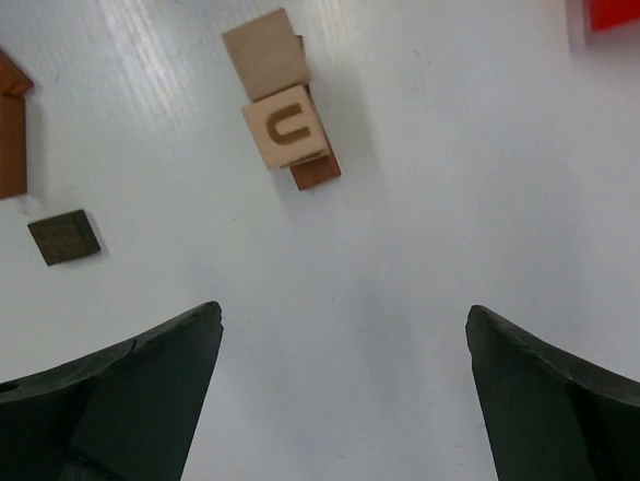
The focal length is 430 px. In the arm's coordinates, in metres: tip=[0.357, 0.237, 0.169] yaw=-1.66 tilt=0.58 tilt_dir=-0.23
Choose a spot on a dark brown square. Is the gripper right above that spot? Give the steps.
Dark brown square: pixel (63, 237)
Going straight down, the gripper lands at: (332, 220)
Offset right in the image ≈ -0.173 m
Offset up in the image ≈ -0.005 m
Image right, in the arm's axes = (cos(yaw), sin(yaw)) = (cos(-1.66), sin(-1.66)) = (-0.089, -0.996)
Image up, in the arm's axes = (-sin(yaw), cos(yaw)) = (0.996, -0.089)
Move = offset right × image right + offset up × image up = -0.173 × (-0.089, -0.996) + (-0.005) × (0.996, -0.089) = (0.010, 0.173) m
New position = tip + move = (0.357, 0.237) + (0.010, 0.173) = (0.367, 0.410) m
Length of the move = √(0.010² + 0.173²) = 0.173 m
Lined up (within 0.02 m)? 0.173 ≥ 0.02, so no
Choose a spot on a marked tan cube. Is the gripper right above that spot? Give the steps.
Marked tan cube: pixel (285, 125)
Going straight down, the gripper lands at: (332, 220)
Offset right in the image ≈ -0.023 m
Offset up in the image ≈ 0.062 m
Image right, in the arm's axes = (cos(yaw), sin(yaw)) = (cos(-1.66), sin(-1.66)) = (-0.089, -0.996)
Image up, in the arm's axes = (-sin(yaw), cos(yaw)) = (0.996, -0.089)
Move = offset right × image right + offset up × image up = -0.023 × (-0.089, -0.996) + 0.062 × (0.996, -0.089) = (0.064, 0.017) m
New position = tip + move = (0.357, 0.237) + (0.064, 0.017) = (0.421, 0.254) m
Length of the move = √(0.064² + 0.017²) = 0.066 m
Lined up (within 0.02 m)? 0.066 ≥ 0.02, so no
